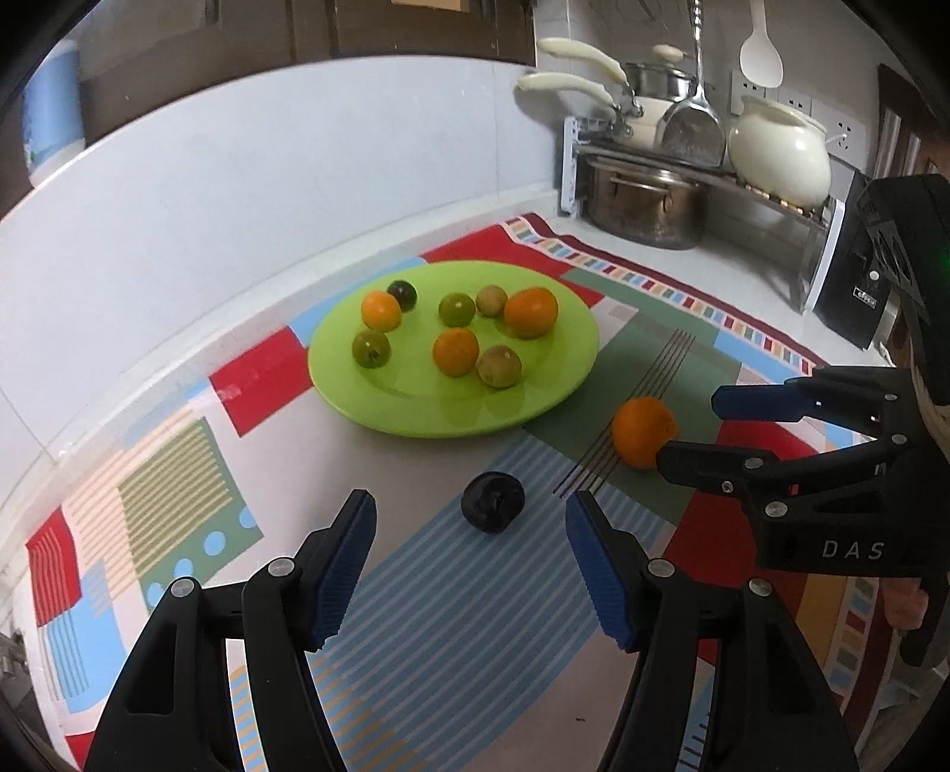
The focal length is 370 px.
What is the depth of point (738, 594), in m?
0.060
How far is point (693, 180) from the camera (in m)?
0.343
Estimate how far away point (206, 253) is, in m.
0.220
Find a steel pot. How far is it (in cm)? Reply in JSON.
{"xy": [654, 207], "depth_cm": 39.1}
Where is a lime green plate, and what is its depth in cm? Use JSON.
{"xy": [404, 398], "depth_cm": 23.1}
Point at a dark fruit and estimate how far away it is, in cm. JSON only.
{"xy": [493, 499], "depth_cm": 16.3}
